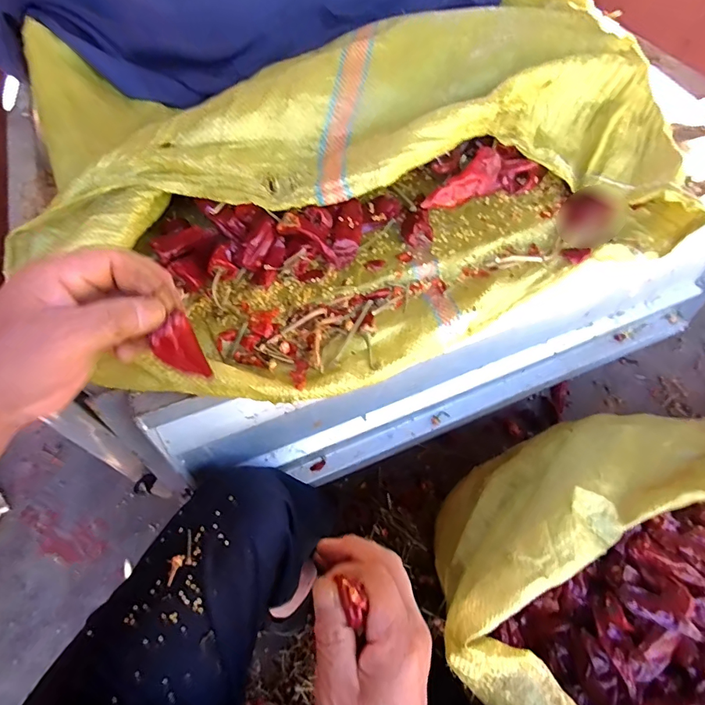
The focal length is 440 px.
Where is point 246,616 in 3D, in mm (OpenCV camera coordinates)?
(-105, 260, 433)

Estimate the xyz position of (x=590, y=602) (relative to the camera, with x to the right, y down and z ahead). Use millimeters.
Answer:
(267, 280, 493)

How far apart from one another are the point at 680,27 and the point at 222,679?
5.299ft

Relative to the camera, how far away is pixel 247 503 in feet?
1.434

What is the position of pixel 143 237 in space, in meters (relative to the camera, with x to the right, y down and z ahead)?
(-0.210, -0.116, 0.442)

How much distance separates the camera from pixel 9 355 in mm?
229

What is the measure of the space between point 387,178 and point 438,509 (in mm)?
644

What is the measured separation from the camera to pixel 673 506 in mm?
501

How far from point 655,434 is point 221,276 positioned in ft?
1.981

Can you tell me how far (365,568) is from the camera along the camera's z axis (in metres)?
0.284

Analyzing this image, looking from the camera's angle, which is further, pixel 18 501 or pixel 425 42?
pixel 18 501

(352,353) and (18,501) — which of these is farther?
(18,501)

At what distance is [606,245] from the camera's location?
488mm

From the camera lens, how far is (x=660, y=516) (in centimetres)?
51.2

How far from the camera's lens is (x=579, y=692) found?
0.465 meters

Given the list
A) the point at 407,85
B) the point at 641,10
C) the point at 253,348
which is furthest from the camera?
the point at 641,10

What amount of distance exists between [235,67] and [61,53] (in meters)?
0.203

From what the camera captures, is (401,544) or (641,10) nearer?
(401,544)

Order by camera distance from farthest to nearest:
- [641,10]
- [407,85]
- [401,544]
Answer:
[641,10] → [401,544] → [407,85]

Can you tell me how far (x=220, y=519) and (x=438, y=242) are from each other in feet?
1.196

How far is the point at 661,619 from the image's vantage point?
1.444 feet

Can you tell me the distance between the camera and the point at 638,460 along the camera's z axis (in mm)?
557

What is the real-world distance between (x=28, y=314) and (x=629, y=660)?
0.607 meters
